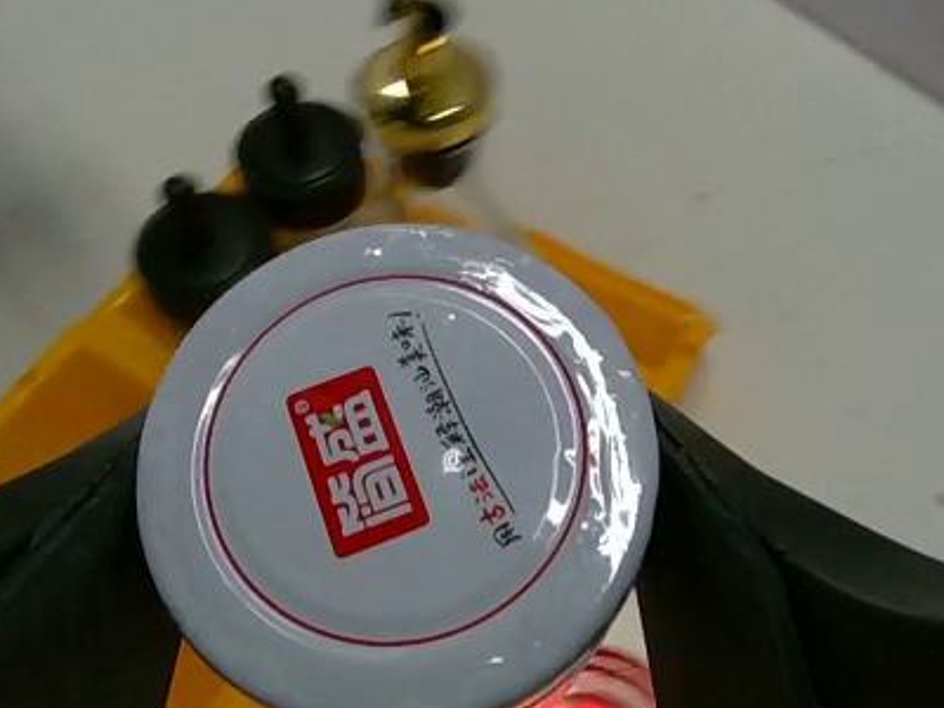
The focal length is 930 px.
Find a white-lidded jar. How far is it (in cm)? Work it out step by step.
Location: (397, 456)
Edge pixels: (156, 398), (637, 558)
Span in pixels = sqrt((637 - 156)^2 + (558 - 398)^2) = 507 px
True span ≈ 5.9 cm
Distance from the camera = focal length * true span / span in pixels = 930 * 5.9 / 507 = 10.8 cm
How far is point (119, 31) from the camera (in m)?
0.639
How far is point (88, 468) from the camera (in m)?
0.105
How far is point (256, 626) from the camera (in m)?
0.097
